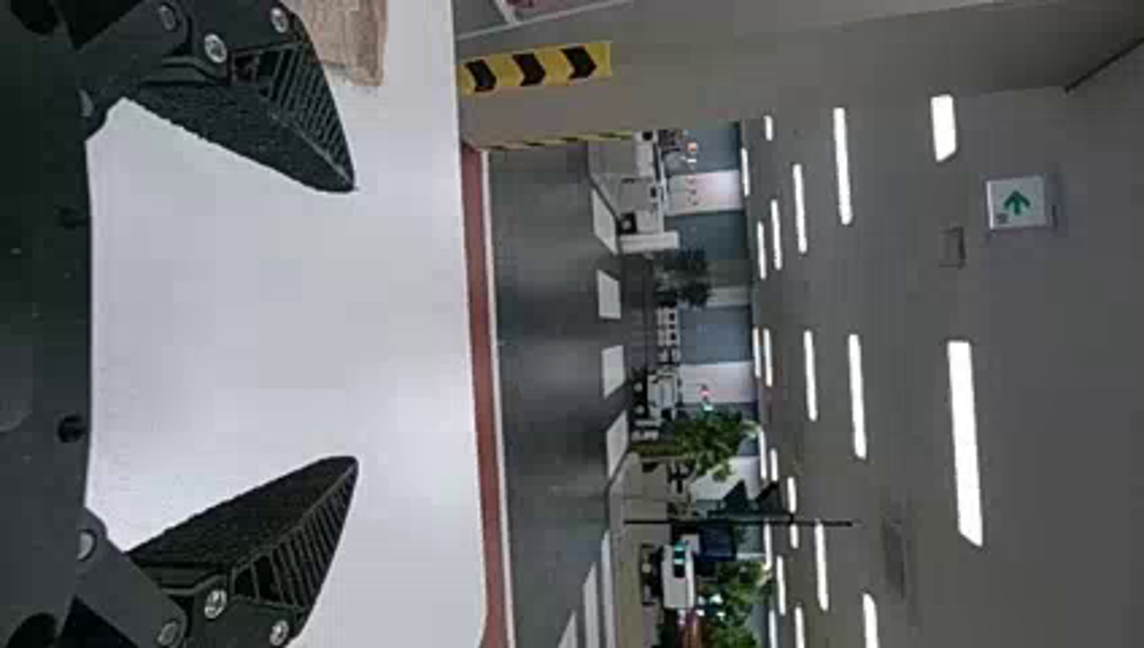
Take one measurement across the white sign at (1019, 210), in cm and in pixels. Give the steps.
Actual span ≈ 22.2 cm
Opposite edges: (1019, 179), (1019, 228)
Span in the image = 228 - 179 = 49 px
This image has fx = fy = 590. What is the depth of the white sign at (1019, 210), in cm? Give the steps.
Distance = focal length * actual span / span in the image = 590 * 22.2 / 49 = 267.3 cm
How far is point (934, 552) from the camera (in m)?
4.24
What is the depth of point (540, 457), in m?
3.92
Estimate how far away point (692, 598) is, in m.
7.90
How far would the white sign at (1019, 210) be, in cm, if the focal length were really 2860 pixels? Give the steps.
Distance = focal length * actual span / span in the image = 2860 * 22.2 / 49 = 1295.8 cm
